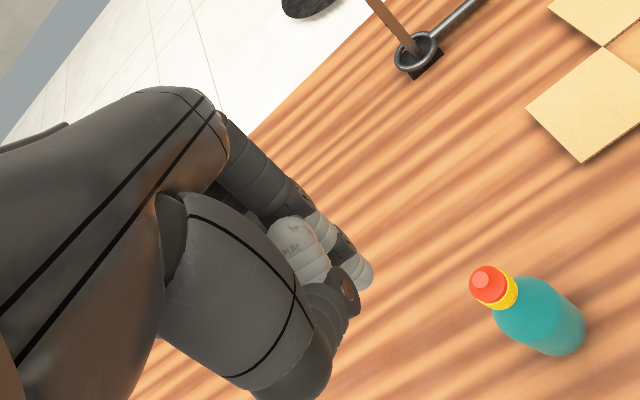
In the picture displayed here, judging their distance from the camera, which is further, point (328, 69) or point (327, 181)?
point (328, 69)

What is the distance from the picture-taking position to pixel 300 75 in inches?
88.99

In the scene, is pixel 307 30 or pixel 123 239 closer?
pixel 123 239

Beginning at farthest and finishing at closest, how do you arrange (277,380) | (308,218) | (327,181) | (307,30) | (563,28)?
(307,30), (327,181), (563,28), (308,218), (277,380)

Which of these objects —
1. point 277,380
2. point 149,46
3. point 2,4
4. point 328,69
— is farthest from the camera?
point 2,4

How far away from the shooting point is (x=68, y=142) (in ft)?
0.24

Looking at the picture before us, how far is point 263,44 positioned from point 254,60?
0.334ft

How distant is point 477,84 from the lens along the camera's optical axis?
24.53 inches

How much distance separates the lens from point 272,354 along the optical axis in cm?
8.5

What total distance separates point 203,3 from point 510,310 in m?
3.48

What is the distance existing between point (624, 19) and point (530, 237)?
0.26 meters

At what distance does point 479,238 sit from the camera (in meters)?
0.54

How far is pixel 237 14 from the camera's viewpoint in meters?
2.94

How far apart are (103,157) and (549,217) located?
0.51 metres

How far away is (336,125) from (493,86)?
25.8 cm

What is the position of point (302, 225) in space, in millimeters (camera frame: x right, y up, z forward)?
(-5, -7, 123)

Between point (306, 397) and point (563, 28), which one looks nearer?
point (306, 397)

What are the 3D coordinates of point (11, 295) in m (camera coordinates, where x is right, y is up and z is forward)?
(-0.033, -0.010, 0.051)

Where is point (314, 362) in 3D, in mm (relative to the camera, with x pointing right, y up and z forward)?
(-1, -32, 92)

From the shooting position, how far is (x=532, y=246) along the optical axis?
1.642ft

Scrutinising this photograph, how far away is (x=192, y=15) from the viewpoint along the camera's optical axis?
339.3cm

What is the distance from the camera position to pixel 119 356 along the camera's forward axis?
62mm

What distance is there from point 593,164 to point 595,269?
0.11 m
